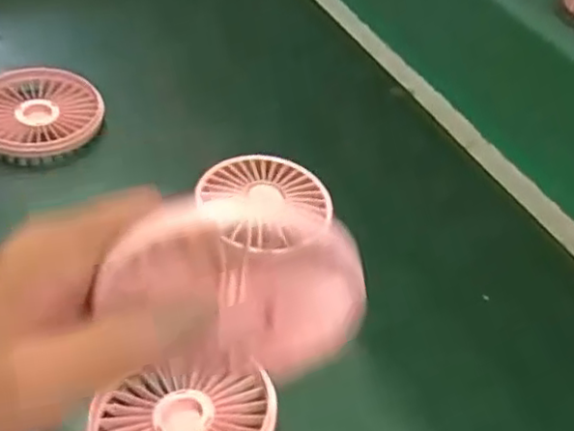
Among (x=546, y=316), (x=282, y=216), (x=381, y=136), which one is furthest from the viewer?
(x=381, y=136)

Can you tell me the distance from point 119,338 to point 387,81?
40.5cm

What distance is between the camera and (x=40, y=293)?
0.654ft

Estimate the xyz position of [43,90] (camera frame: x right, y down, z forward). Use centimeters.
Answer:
(-18.0, -9.3, 48.5)

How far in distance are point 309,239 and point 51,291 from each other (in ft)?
0.27

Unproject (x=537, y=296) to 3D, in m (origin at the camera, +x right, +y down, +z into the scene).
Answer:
(0.153, 0.049, 0.402)

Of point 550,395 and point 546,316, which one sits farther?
point 546,316

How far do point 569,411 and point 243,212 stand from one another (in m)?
0.25

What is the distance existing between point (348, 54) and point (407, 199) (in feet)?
0.69

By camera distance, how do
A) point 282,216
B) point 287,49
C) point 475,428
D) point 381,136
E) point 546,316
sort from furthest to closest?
point 287,49, point 381,136, point 546,316, point 475,428, point 282,216

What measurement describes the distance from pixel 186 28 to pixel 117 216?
485mm

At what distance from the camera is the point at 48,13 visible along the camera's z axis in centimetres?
58.3

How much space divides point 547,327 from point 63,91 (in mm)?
366

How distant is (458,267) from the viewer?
1.331 feet

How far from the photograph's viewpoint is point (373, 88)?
54.6 cm

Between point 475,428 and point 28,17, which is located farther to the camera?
point 28,17

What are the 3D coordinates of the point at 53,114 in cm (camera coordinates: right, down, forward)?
(-16.5, -7.1, 46.2)

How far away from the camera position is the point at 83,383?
20.0 centimetres

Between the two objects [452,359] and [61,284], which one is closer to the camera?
[61,284]

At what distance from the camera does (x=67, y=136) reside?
17.31 inches

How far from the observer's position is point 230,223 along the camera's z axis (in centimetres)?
19.3

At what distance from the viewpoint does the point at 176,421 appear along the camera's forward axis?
1.034 feet

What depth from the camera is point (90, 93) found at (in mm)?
475
